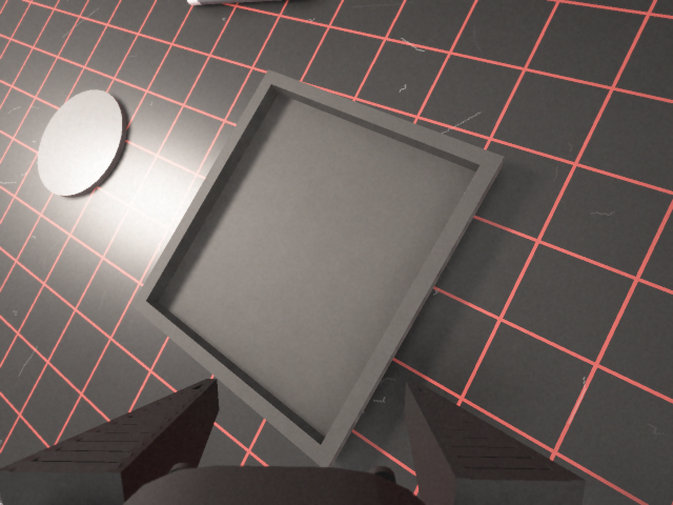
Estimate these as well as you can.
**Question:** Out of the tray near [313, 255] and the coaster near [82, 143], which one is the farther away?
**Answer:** The coaster, it's more distant.

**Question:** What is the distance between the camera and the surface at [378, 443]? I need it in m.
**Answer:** Approximately 0.171m.

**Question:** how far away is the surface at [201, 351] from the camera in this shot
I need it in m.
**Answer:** Roughly 0.196m.

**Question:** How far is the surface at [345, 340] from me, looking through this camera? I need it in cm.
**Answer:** About 18.2cm from the camera.

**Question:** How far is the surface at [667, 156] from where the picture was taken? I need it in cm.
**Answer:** It's about 15.6cm away.

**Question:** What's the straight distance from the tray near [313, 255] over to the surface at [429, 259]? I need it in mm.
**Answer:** I'd say 62mm.

